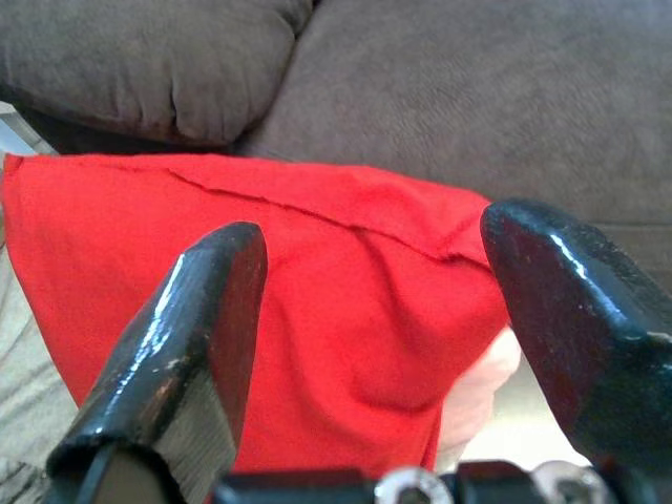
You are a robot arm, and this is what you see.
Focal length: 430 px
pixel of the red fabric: (316, 273)
